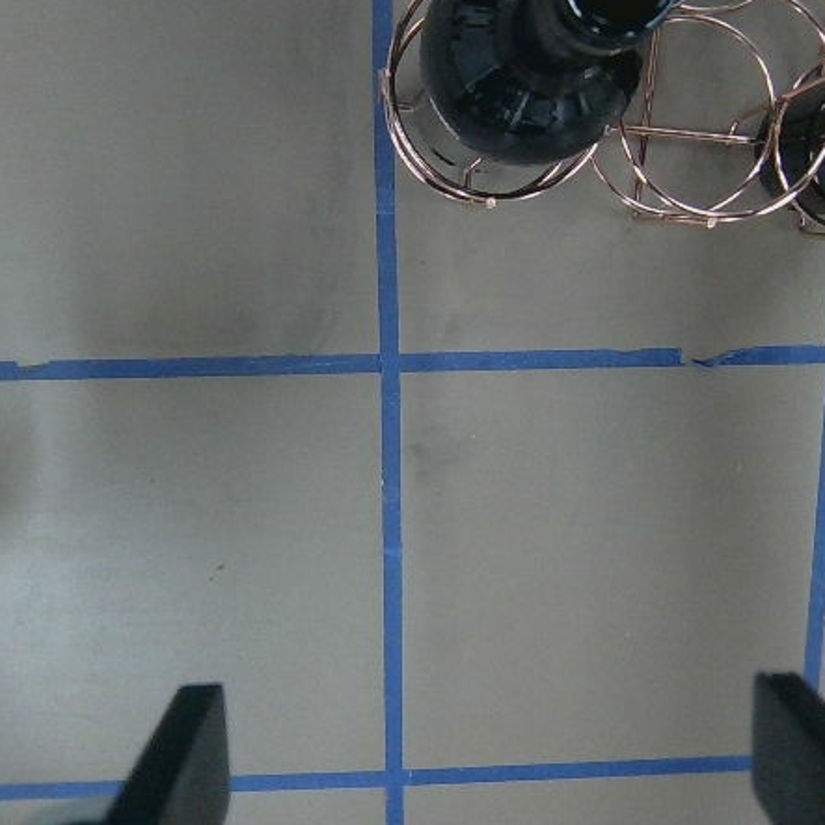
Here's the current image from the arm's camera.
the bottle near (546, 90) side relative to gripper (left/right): right
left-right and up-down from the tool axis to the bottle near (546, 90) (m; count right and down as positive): (0.03, -0.13)
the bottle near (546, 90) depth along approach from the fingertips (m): 0.11
